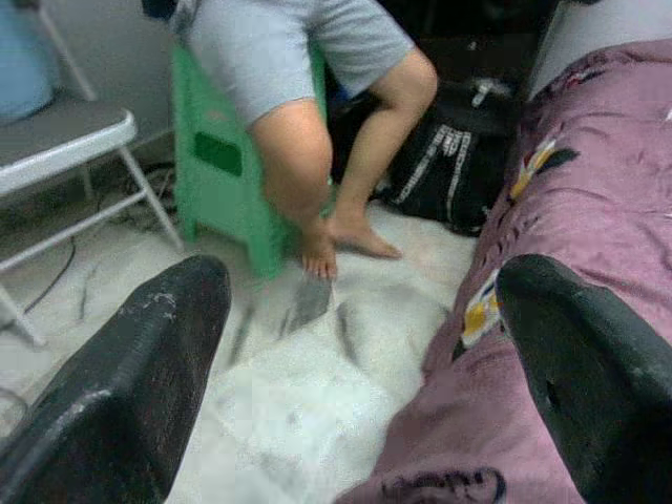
pixel of the green plastic stool = x=226, y=179
pixel of the black bag = x=447, y=158
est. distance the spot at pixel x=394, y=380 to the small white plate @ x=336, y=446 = Not found.
